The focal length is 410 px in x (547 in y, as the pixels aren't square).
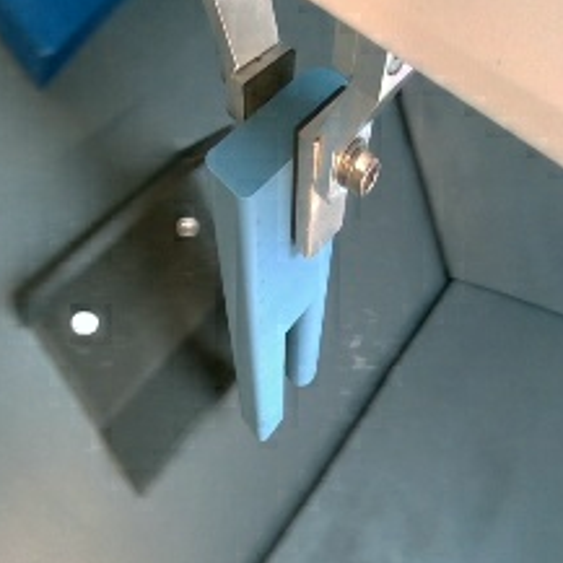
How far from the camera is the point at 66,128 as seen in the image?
226 mm

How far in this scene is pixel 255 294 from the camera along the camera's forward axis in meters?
0.153

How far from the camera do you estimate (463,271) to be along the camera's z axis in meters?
0.425

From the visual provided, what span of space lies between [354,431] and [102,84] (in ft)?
0.914

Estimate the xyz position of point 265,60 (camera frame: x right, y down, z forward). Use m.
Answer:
(-0.005, -0.057, 0.138)

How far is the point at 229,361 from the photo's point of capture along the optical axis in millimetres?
258

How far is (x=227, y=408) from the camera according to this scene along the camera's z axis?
29.4 cm

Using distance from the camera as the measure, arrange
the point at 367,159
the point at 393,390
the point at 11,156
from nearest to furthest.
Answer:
the point at 367,159 → the point at 11,156 → the point at 393,390

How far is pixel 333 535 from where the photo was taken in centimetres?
32.0

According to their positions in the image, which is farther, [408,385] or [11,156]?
[408,385]

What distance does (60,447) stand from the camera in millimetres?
231

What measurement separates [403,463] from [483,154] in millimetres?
225

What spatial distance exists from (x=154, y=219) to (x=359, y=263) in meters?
0.188

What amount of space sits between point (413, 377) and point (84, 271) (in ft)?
0.955

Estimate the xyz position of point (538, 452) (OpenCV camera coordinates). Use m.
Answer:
(0.230, 0.115, 0.365)

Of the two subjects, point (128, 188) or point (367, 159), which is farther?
point (128, 188)

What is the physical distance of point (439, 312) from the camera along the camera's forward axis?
0.413 metres

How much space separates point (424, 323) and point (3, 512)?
14.21 inches

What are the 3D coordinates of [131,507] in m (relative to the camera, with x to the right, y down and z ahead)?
(-0.097, 0.109, 0.257)

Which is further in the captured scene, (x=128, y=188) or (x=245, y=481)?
(x=245, y=481)

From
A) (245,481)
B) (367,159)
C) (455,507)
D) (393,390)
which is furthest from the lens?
(393,390)

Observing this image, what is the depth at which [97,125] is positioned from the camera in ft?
0.771

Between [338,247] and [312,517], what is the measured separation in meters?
0.167
